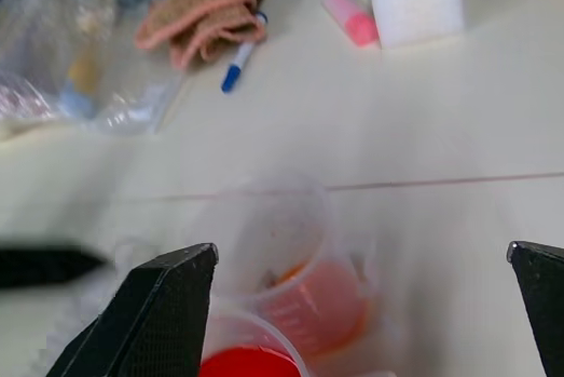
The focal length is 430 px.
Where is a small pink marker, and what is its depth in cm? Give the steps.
Position in the image: (345, 10)
Opposite edges: (341, 26), (362, 9)
Span in pixels = √((362 − 341)² + (26 − 9)²) = 27 px
Physical span ≈ 2.6 cm
Distance from the camera = focal length × physical span ÷ span in pixels = 430 × 2.6 ÷ 27 = 41.4 cm
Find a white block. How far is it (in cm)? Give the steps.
Position in the image: (412, 13)
Opposite edges: (375, 17), (462, 8)
Span in pixels = √((462 − 375)² + (17 − 8)²) = 87 px
Physical span ≈ 7.1 cm
Distance from the camera = focal length × physical span ÷ span in pixels = 430 × 7.1 ÷ 87 = 35.1 cm
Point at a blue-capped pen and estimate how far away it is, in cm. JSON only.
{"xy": [244, 51], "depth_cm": 45.0}
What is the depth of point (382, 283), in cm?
26.2
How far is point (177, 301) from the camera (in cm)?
7.6
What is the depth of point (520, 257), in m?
0.10
